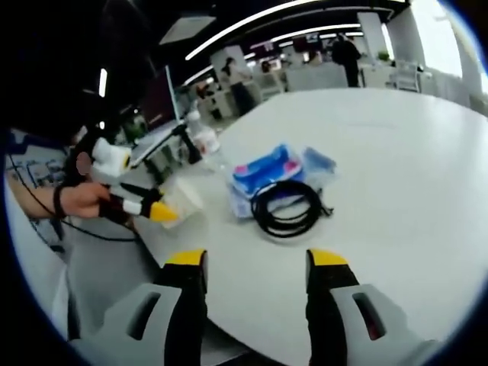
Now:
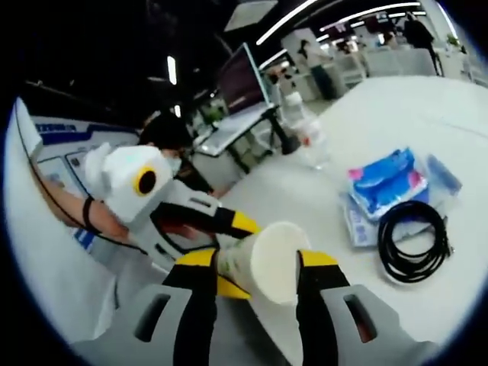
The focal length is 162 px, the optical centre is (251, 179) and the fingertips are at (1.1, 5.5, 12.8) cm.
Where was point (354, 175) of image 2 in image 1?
[240, 170]
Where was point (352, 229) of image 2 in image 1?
[234, 207]
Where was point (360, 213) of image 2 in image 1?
[240, 195]
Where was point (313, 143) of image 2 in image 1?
[208, 150]
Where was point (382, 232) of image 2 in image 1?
[255, 206]
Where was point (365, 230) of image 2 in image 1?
[245, 207]
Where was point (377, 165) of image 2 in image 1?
[260, 160]
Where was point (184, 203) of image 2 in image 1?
[119, 194]
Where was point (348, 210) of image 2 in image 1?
[231, 194]
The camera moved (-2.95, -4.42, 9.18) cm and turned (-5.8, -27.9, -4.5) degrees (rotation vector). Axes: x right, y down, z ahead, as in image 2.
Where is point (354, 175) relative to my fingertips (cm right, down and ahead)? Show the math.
Same point in image 1: (240, 170)
Lens distortion: too large to triangulate
Depth by eye: about 23.5 cm
Right of the camera: about 17.4 cm
Down from the camera: about -0.6 cm
Offset = (right, down, depth) - fingertips = (17.4, -0.6, 23.5) - (1.1, 5.5, 12.8) = (16.3, -6.1, 10.7) cm
Between the fingers? no
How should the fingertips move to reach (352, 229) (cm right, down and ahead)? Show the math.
Same point in image 1: (234, 207)
Lens distortion: too large to triangulate
Depth by eye: about 17.5 cm
Right of the camera: about 13.3 cm
Down from the camera: about 6.7 cm
Offset = (right, down, depth) - fingertips = (13.3, 6.7, 17.5) - (1.1, 5.5, 12.8) = (12.2, 1.2, 4.7) cm
Between the fingers? no
